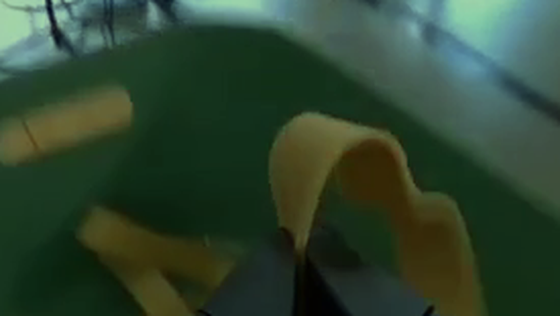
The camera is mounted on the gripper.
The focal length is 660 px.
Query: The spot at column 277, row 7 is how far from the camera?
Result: That's 98.8 in.
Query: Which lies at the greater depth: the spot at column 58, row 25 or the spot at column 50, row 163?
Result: The spot at column 58, row 25.
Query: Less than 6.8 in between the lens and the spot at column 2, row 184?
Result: No.
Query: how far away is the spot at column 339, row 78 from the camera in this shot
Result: Roughly 10.2 in from the viewpoint.
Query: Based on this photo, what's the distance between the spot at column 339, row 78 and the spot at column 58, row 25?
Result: That's roughly 85.1 in.
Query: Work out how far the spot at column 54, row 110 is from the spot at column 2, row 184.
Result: Around 1.5 in.
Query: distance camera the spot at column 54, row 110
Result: Its depth is about 10.7 in.
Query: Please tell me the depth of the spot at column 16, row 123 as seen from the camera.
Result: Looks like 10.4 in.
